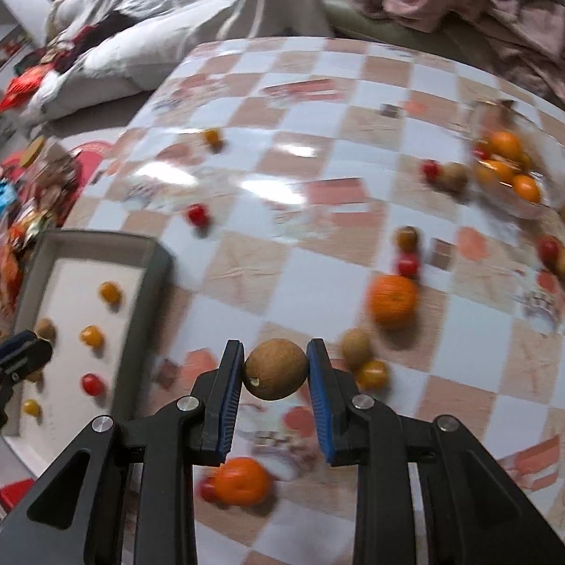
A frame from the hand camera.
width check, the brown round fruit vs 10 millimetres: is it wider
Yes.
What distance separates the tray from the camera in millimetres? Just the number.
228
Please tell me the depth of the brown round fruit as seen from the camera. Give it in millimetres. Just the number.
103
